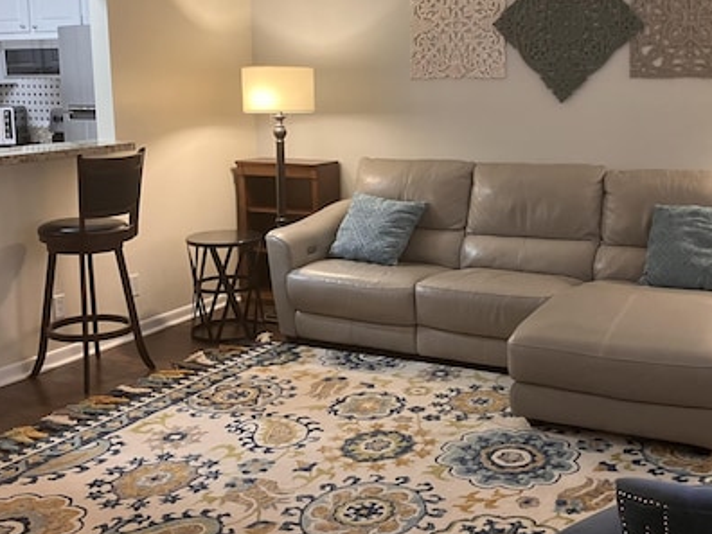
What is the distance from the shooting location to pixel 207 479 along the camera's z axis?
3.35 metres

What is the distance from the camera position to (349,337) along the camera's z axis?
15.6 ft

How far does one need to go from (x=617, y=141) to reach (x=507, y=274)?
1.02m

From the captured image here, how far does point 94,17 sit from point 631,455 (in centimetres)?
349

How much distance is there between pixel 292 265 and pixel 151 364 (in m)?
0.87

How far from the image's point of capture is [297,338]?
16.4ft

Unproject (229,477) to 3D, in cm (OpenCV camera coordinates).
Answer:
(-46, 77, 336)

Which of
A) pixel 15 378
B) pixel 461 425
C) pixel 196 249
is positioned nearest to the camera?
pixel 461 425

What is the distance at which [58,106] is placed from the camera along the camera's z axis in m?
6.53

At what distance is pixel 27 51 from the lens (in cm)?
652

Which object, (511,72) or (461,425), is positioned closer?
(461,425)

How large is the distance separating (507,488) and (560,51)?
2.68 metres

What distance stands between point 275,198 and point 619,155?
2185 mm

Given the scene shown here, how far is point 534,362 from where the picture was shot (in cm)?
357

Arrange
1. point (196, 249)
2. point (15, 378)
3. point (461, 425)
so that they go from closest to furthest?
point (461, 425) < point (15, 378) < point (196, 249)

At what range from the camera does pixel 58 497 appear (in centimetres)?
323

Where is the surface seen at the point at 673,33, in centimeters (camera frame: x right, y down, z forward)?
(166, -122, 460)

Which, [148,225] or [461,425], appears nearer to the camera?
[461,425]

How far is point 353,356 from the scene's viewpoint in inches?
186

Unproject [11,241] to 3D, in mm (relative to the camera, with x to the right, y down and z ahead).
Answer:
(-1626, -121, 4381)

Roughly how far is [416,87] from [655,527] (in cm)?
408

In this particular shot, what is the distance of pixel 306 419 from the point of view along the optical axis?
12.7ft
